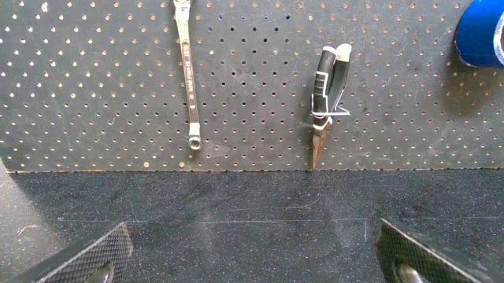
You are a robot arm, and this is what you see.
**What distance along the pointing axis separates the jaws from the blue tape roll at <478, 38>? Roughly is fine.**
Roughly 25 cm ahead of the tips.

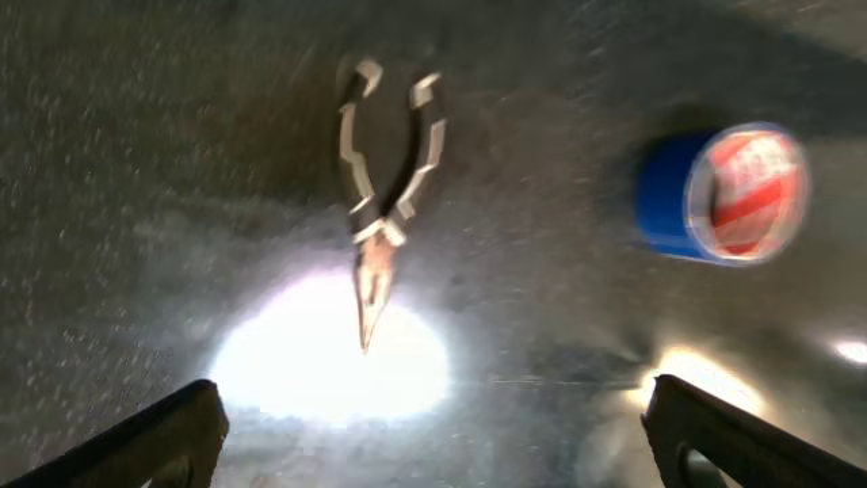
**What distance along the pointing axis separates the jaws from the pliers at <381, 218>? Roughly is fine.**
Roughly 17 cm ahead of the tips.

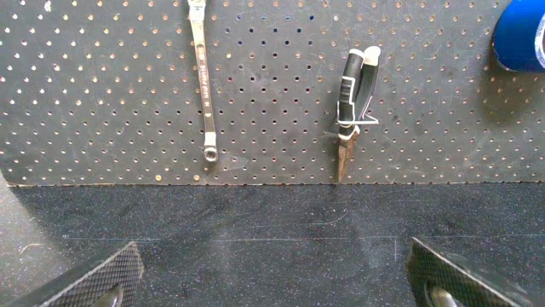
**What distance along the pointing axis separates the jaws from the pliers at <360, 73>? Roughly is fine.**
Roughly 25 cm ahead of the tips.

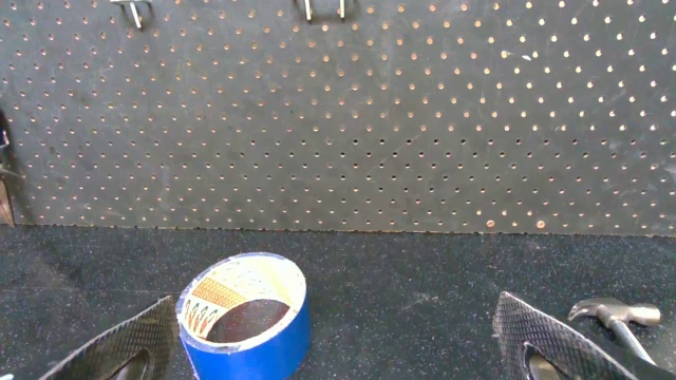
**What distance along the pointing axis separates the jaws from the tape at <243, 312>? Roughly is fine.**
Roughly 13 cm ahead of the tips.

